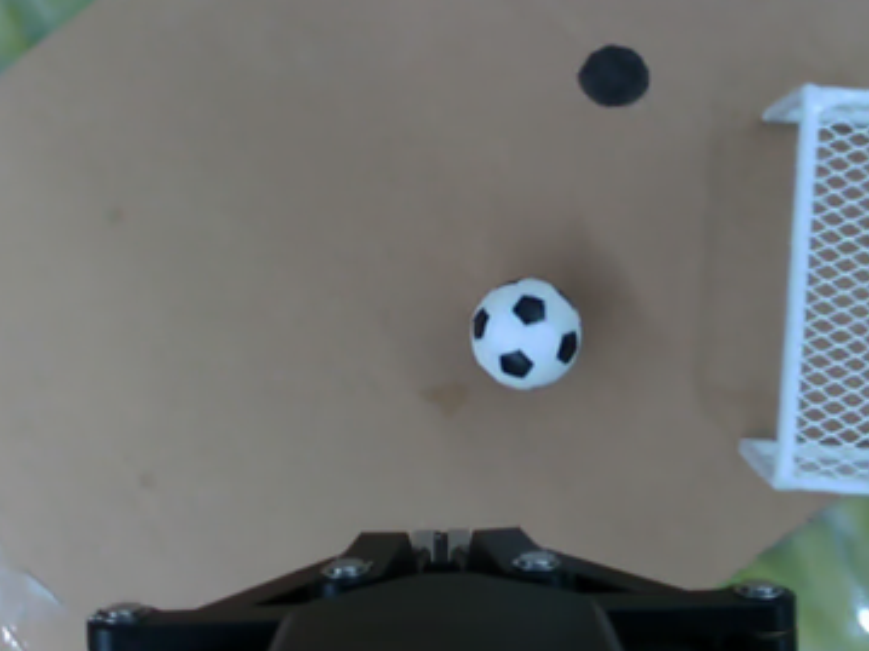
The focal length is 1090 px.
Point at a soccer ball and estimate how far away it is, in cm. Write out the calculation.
Location: (524, 318)
Edges: (526, 279), (526, 388)
Span in the image = 388 - 279 = 109 px
Real span ~ 3.4 cm
Depth = focal length * real span / span in the image = 1090 * 3.4 / 109 = 34.0 cm
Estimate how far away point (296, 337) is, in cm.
38.2
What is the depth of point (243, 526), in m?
0.385
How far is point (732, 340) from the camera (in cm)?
36.8
